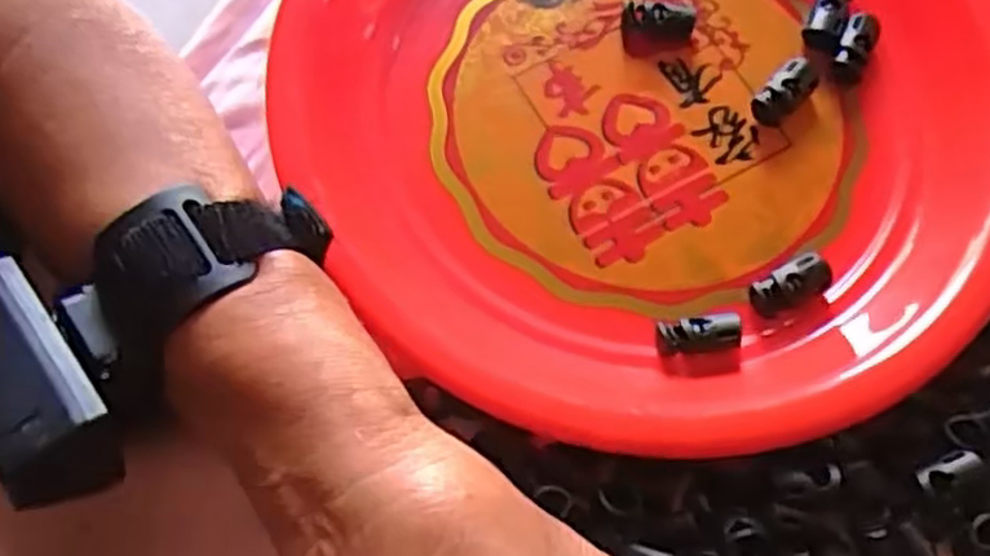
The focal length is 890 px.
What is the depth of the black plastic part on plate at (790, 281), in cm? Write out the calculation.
Opposite edges: (751, 306), (829, 263)
Real size ≈ 3.0 cm
Apparent size = √((829 − 751)² + (306 − 263)²) = 89 px
Distance = focal length × real size ÷ apparent size = 890 × 3.0 ÷ 89 = 30.0 cm
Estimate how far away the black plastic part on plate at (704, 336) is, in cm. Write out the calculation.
Opposite edges: (656, 341), (742, 328)
Real size ≈ 2.9 cm
Apparent size = √((742 − 656)² + (341 − 328)²) = 87 px
Distance = focal length × real size ÷ apparent size = 890 × 2.9 ÷ 87 = 29.7 cm
